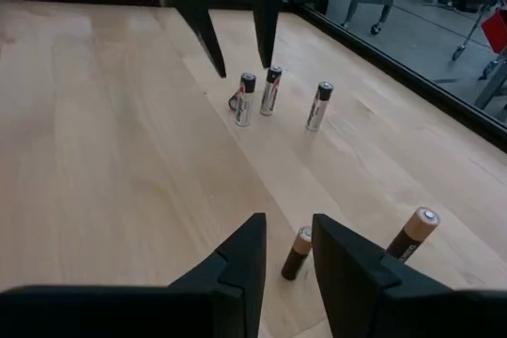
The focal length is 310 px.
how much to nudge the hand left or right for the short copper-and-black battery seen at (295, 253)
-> Right 0.007 metres
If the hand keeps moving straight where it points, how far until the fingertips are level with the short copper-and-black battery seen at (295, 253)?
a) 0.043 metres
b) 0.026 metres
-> a
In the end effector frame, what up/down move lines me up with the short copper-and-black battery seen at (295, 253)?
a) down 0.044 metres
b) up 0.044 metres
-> a
